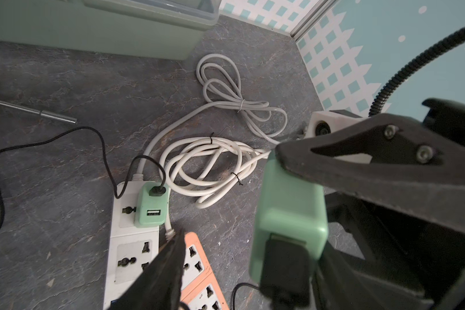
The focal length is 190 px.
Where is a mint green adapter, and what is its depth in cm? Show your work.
Pixel: (290, 217)
Endpoints: (255, 215), (327, 224)
Size in pixels = √((327 − 255)² + (224 − 215)²) = 73 px
Real size ≈ 2.7 cm
Distance = focal length × real size ÷ size in pixels = 190 × 2.7 ÷ 73 = 7.0 cm
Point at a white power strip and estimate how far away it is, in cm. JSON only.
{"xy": [132, 242], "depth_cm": 21.3}
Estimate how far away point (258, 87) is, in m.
0.486
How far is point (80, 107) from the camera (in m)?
0.255
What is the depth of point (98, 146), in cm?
25.2
